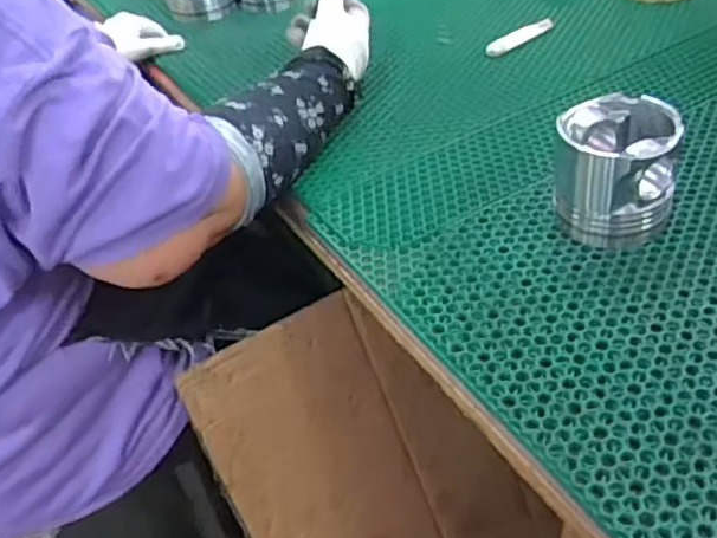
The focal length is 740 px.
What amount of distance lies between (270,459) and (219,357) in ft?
0.433

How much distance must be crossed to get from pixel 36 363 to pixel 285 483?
0.993 ft

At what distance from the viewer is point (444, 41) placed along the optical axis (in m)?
0.858

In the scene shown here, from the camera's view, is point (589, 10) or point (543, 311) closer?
point (543, 311)

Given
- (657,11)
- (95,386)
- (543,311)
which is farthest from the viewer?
(657,11)

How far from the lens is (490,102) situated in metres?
0.757

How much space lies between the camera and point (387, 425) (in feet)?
2.920

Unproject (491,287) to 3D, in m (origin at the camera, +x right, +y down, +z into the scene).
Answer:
(0.103, 0.015, 0.565)

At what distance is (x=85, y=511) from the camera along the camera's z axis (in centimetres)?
85.6

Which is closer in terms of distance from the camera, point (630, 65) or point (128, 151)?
point (128, 151)

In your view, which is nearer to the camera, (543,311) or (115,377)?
(543,311)

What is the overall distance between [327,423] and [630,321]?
0.438 m

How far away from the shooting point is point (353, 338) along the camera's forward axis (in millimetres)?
856

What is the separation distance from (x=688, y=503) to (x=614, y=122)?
0.310m

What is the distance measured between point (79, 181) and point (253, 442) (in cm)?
37.6

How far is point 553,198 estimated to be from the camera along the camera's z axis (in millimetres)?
623

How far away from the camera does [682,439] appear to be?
0.443 metres

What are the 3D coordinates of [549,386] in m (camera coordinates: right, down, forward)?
(0.128, 0.079, 0.488)

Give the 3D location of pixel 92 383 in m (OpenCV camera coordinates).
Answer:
(-0.253, 0.110, 0.740)

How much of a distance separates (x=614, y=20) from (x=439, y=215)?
413 mm

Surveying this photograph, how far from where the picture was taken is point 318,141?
0.704 meters

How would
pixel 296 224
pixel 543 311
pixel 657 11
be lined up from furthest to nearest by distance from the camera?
1. pixel 657 11
2. pixel 296 224
3. pixel 543 311

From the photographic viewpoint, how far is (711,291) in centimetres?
52.7
